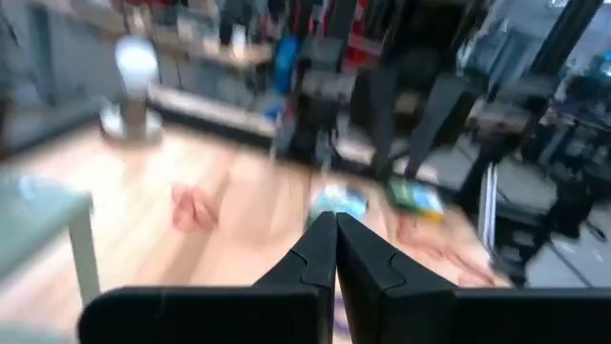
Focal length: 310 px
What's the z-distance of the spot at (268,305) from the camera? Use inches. 1.4 in
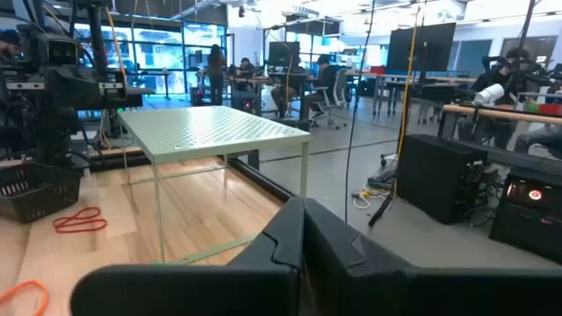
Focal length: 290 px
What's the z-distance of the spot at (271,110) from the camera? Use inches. 195.8 in
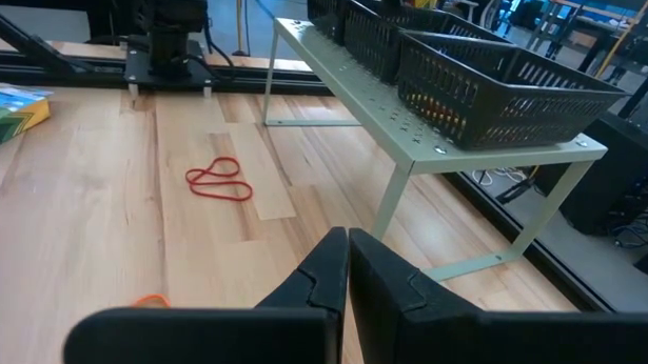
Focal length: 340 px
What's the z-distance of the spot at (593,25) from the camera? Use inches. 106.5 in
